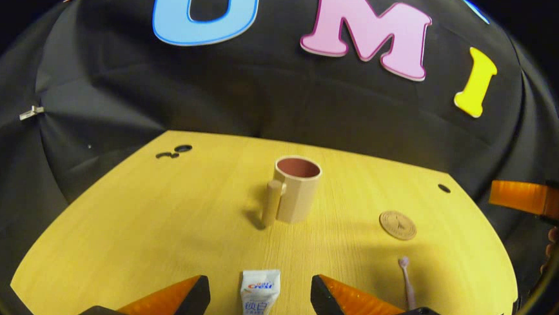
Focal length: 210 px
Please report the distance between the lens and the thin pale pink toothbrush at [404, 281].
8.9 in.

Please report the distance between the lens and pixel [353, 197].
16.6 in.

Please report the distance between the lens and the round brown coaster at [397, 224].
13.9 in.

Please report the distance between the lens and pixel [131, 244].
9.0 in.

